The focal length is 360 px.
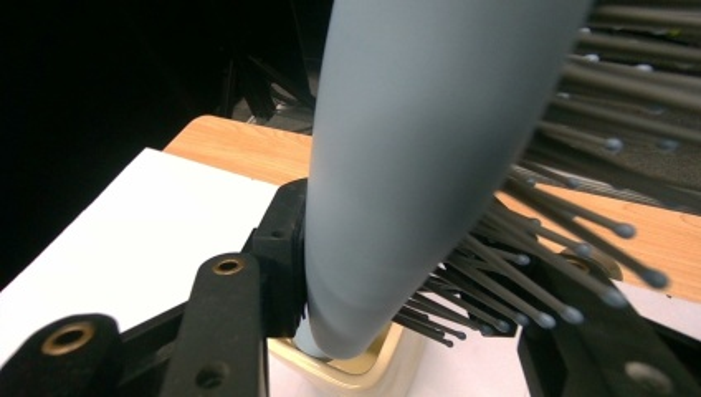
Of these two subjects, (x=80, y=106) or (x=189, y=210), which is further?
(x=80, y=106)

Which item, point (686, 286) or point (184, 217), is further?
point (184, 217)

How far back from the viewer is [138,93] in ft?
3.716

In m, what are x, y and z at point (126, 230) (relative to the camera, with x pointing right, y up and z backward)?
(-0.259, -0.038, -0.414)

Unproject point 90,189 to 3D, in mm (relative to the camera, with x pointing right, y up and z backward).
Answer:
(-752, 26, -1031)

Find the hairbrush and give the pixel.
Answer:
(414, 149)

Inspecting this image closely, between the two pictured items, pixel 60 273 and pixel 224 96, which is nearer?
pixel 60 273

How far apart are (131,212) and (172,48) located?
99.8 centimetres

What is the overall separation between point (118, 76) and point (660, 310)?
129.2 centimetres

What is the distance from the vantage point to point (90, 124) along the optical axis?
1002mm

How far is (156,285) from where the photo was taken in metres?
0.360

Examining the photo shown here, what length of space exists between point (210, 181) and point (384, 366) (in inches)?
13.32

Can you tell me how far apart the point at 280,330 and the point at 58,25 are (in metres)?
1.177

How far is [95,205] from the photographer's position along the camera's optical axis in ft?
1.483

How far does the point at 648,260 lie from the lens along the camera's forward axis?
30.0 centimetres

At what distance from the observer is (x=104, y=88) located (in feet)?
3.367

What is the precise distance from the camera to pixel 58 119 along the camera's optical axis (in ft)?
3.021

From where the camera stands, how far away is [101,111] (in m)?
1.030
